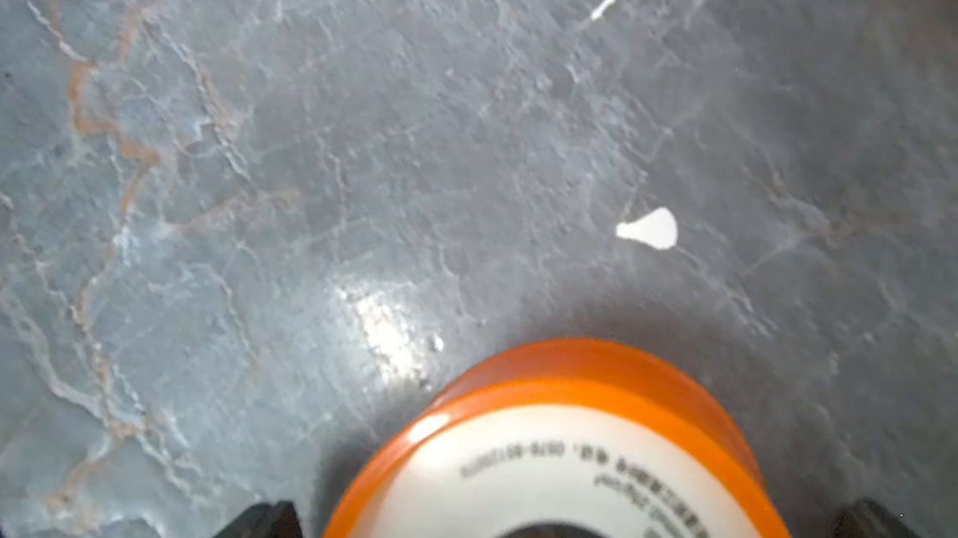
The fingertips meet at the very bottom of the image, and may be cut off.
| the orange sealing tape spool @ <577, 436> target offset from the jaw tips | 0.1 inches to the right, 1.0 inches up, 0.2 inches back |
